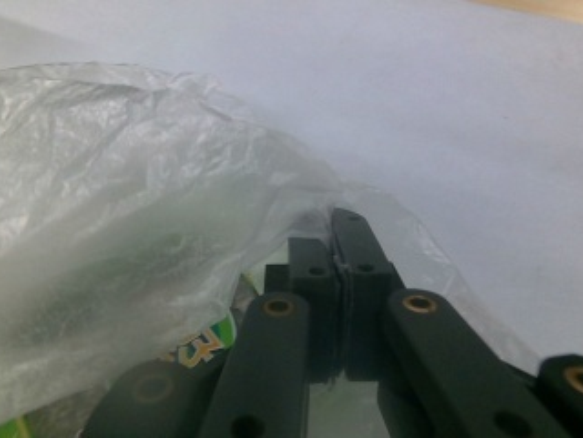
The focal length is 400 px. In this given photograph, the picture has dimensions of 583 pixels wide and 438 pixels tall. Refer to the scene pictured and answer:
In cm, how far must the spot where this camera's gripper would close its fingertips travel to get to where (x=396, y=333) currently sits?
4.8

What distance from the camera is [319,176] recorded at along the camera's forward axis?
0.627 feet

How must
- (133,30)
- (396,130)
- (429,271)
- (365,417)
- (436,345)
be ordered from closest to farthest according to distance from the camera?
1. (436,345)
2. (365,417)
3. (429,271)
4. (396,130)
5. (133,30)

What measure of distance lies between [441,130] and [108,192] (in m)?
0.16

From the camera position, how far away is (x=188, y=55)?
0.855ft

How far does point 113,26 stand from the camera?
0.29 meters

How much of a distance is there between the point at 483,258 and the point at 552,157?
0.206 ft

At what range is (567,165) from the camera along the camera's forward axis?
0.18 metres

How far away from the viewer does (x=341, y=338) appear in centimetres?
8.3

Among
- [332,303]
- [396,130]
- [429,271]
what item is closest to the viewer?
[332,303]

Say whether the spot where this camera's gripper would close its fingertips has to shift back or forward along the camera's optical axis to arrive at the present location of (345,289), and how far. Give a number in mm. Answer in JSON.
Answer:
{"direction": "back", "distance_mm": 30}

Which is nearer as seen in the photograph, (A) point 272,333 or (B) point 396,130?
(A) point 272,333

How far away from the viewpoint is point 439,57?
0.22 m

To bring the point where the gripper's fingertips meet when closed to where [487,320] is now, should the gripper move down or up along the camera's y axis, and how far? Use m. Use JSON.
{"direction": "down", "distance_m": 0.031}

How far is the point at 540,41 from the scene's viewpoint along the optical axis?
8.59 inches

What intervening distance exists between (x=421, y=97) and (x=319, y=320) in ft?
0.55

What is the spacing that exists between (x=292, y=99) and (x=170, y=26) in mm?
126

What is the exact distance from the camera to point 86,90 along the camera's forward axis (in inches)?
8.45

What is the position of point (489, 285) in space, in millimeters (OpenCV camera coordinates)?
(78, 26, 156)

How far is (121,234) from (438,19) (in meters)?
0.22

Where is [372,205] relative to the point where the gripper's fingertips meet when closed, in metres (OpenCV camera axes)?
(0.029, -0.013, 0.069)

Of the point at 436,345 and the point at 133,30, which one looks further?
the point at 133,30

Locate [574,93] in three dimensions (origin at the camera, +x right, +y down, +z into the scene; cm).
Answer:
(14.1, -6.2, 19.6)

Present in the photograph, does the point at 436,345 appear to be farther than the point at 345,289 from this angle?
No

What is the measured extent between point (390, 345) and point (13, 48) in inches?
14.27

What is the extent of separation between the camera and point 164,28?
0.28 m

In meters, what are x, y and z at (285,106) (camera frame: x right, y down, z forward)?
(-0.004, -0.063, 0.223)
